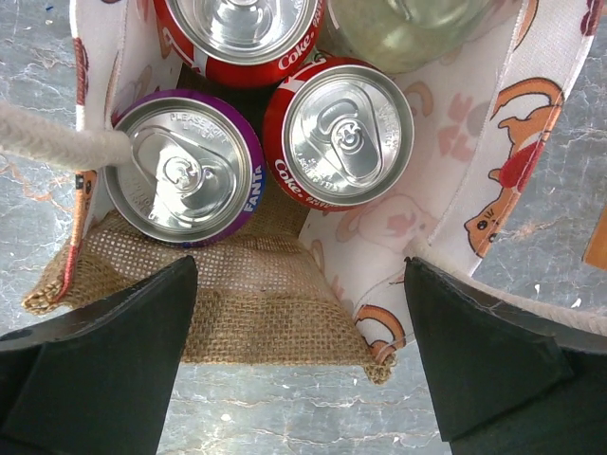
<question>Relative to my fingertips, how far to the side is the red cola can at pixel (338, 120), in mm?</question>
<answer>Right 15 mm.</answer>
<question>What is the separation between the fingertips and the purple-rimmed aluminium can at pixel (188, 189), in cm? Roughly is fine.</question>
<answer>Around 5 cm.</answer>
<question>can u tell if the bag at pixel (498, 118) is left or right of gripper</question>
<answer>Right.</answer>
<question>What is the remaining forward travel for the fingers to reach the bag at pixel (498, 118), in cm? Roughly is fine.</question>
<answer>Around 4 cm.</answer>
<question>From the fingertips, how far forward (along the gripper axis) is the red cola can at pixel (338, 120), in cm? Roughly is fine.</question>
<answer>Around 4 cm.</answer>
